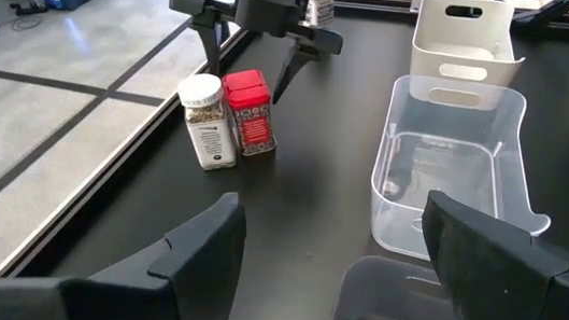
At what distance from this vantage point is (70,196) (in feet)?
1.325

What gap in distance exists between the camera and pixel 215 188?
0.428m

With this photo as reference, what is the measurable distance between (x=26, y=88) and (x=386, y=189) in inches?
107.63

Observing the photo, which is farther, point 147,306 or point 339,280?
point 339,280

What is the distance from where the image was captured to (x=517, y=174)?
1.137 feet

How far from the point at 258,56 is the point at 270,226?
371mm

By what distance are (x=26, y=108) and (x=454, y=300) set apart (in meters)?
2.699

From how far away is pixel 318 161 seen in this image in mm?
445

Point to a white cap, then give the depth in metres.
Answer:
(200, 89), 0.371 metres

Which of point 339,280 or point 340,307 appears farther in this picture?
point 339,280

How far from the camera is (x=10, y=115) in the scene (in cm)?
216.0

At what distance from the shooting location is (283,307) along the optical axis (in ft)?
1.055

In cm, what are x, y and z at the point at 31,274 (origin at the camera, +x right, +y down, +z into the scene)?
(-24.9, 11.3, 35.7)

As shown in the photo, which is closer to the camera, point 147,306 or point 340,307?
point 147,306

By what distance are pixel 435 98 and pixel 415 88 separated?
28mm

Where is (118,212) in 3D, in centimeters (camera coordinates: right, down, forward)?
(-19.1, 6.1, 41.2)

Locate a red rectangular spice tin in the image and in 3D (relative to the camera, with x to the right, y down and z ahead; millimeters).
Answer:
[250,114], at (-40, -53, 412)

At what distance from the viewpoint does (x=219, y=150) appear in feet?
1.379

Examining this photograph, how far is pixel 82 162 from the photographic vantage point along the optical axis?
5.938ft
